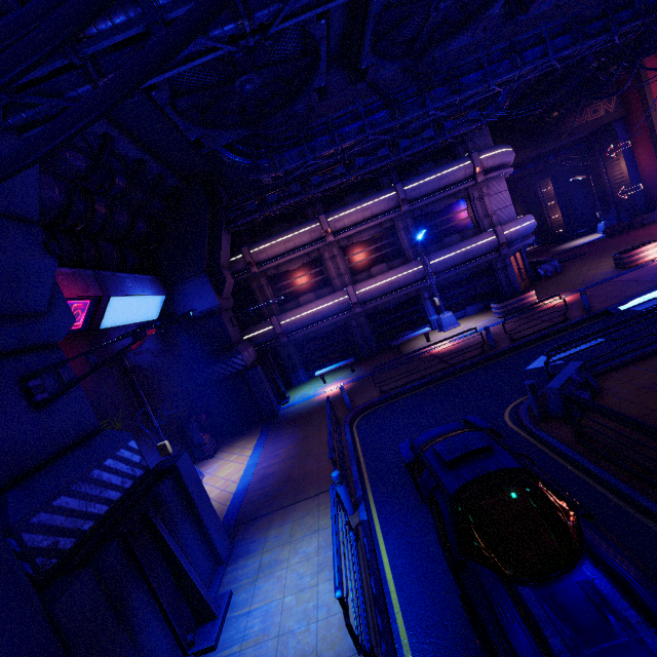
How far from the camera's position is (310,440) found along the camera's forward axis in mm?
12586

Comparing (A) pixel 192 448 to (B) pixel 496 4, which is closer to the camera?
(B) pixel 496 4

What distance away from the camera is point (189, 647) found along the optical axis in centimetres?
586

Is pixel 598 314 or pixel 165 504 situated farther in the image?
pixel 598 314

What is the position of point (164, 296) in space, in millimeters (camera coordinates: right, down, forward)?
(-8224, -1624, 16500)

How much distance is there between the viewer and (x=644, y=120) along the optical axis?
26.8m

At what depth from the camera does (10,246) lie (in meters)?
5.39

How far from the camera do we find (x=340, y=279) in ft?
68.9

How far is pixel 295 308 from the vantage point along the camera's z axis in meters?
21.4

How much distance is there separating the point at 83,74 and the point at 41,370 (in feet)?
15.9

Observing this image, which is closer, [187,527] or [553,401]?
[187,527]

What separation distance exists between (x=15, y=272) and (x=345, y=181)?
15.4m

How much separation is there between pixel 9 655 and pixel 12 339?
14.6ft

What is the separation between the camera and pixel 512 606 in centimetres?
367

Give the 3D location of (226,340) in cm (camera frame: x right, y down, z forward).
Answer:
(-544, 63, 1750)

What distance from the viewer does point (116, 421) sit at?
11500 mm

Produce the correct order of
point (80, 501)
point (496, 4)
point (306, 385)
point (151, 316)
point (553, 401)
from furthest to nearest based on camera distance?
point (306, 385) > point (151, 316) > point (496, 4) > point (553, 401) > point (80, 501)

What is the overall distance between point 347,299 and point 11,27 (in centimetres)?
1865

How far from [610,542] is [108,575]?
6.98m

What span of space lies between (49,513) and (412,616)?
5876 millimetres

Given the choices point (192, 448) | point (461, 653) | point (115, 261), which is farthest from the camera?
point (192, 448)

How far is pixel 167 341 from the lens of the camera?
1702 cm

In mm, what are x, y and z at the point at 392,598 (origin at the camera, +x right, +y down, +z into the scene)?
(1102, 4645, 5641)
